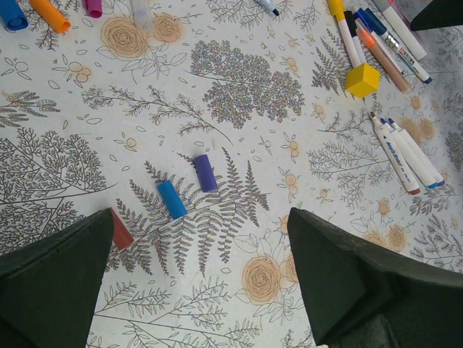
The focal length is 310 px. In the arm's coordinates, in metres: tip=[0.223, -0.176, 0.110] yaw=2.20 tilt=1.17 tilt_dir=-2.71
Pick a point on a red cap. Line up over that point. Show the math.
Red cap: at (123, 238)
Going straight down, the gripper lands at: (147, 231)
Error right in the picture ≈ -0.018 m
Error up in the picture ≈ -0.006 m
Picture right, in the arm's axes = (cos(yaw), sin(yaw)) = (cos(2.20), sin(2.20)) = (-0.589, 0.808)
Picture up, in the arm's axes = (-sin(yaw), cos(yaw)) = (-0.808, -0.589)
Move = error right × picture right + error up × picture up = -0.018 × (-0.589, 0.808) + (-0.006) × (-0.808, -0.589) = (0.015, -0.011) m
Goal = tip + move = (0.223, -0.176) + (0.015, -0.011) = (0.238, -0.187) m
Length of the move = √(0.015² + (-0.011)²) = 0.019 m
Lined up before the move (within 0.02 m)? 0.019 < 0.02, so yes
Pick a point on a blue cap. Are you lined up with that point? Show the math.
Blue cap: at (166, 188)
Going straight down, the gripper lands at: (147, 231)
Error right in the picture ≈ 0.011 m
Error up in the picture ≈ 0.033 m
Picture right, in the arm's axes = (cos(yaw), sin(yaw)) = (cos(2.20), sin(2.20)) = (-0.589, 0.808)
Picture up, in the arm's axes = (-sin(yaw), cos(yaw)) = (-0.808, -0.589)
Move = error right × picture right + error up × picture up = 0.011 × (-0.589, 0.808) + 0.033 × (-0.808, -0.589) = (-0.033, -0.011) m
Goal = tip + move = (0.223, -0.176) + (-0.033, -0.011) = (0.190, -0.187) m
Length of the move = √((-0.033)² + (-0.011)²) = 0.035 m
Lined up (within 0.02 m)? 0.035 ≥ 0.02, so no
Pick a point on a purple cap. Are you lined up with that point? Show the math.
Purple cap: at (202, 161)
Going straight down, the gripper lands at: (147, 231)
Error right in the picture ≈ 0.042 m
Error up in the picture ≈ 0.059 m
Picture right, in the arm's axes = (cos(yaw), sin(yaw)) = (cos(2.20), sin(2.20)) = (-0.589, 0.808)
Picture up, in the arm's axes = (-sin(yaw), cos(yaw)) = (-0.808, -0.589)
Move = error right × picture right + error up × picture up = 0.042 × (-0.589, 0.808) + 0.059 × (-0.808, -0.589) = (-0.072, -0.001) m
Goal = tip + move = (0.223, -0.176) + (-0.072, -0.001) = (0.151, -0.177) m
Length of the move = √((-0.072)² + (-0.001)²) = 0.072 m
Lined up (within 0.02 m)? 0.072 ≥ 0.02, so no
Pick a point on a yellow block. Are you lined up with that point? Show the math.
Yellow block: at (364, 75)
Going straight down, the gripper lands at: (147, 231)
Error right in the picture ≈ 0.229 m
Error up in the picture ≈ 0.177 m
Picture right, in the arm's axes = (cos(yaw), sin(yaw)) = (cos(2.20), sin(2.20)) = (-0.589, 0.808)
Picture up, in the arm's axes = (-sin(yaw), cos(yaw)) = (-0.808, -0.589)
Move = error right × picture right + error up × picture up = 0.229 × (-0.589, 0.808) + 0.177 × (-0.808, -0.589) = (-0.278, 0.081) m
Goal = tip + move = (0.223, -0.176) + (-0.278, 0.081) = (-0.055, -0.095) m
Length of the move = √((-0.278)² + 0.081²) = 0.290 m
Lined up (within 0.02 m)? 0.290 ≥ 0.02, so no
